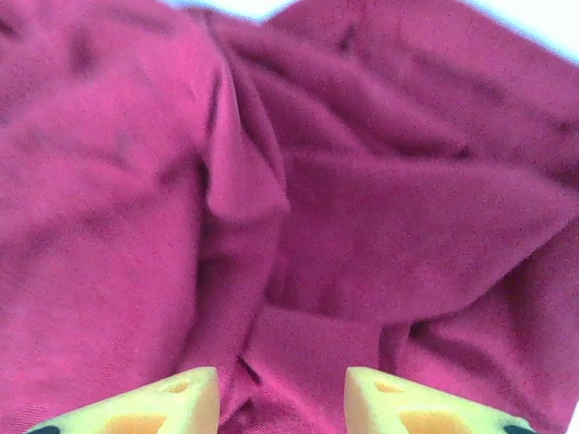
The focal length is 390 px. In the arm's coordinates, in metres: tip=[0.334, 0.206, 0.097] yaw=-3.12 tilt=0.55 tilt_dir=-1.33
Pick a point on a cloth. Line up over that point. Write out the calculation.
Cloth: pixel (358, 227)
Going straight down, the gripper lands at: (297, 351)
Gap right in the image ≈ 0.023 m
Gap up in the image ≈ 0.045 m
Image right, in the arm's axes = (cos(yaw), sin(yaw)) = (cos(-3.12), sin(-3.12)) = (-1.000, -0.022)
Image up, in the arm's axes = (-sin(yaw), cos(yaw)) = (0.022, -1.000)
Move = gap right · image right + gap up · image up = 0.023 · (-1.000, -0.022) + 0.045 · (0.022, -1.000) = (-0.022, -0.046) m
New position = tip + move = (0.334, 0.206) + (-0.022, -0.046) = (0.312, 0.160) m
Length of the move = √((-0.022)² + (-0.046)²) = 0.051 m
Lined up before moving (within 0.02 m)? 0.051 ≥ 0.02, so no
